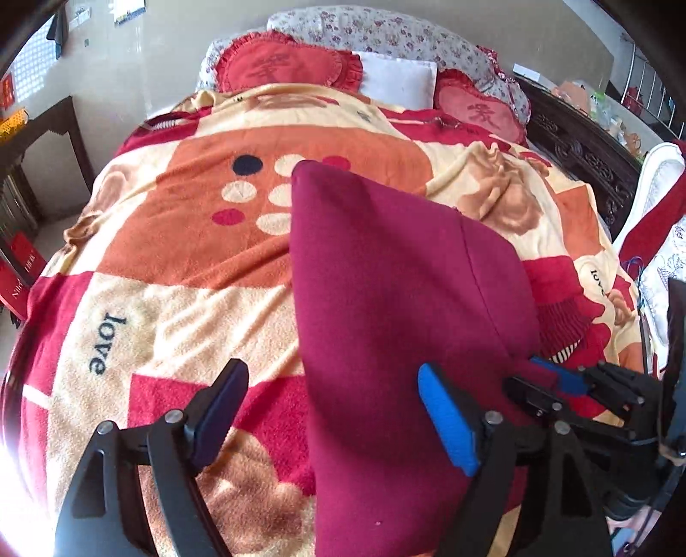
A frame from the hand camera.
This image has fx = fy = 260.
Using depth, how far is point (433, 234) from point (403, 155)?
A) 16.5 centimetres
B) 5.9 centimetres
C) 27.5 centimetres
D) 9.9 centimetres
A
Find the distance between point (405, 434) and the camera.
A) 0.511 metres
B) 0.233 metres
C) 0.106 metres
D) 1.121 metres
C
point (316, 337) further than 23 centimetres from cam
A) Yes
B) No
B
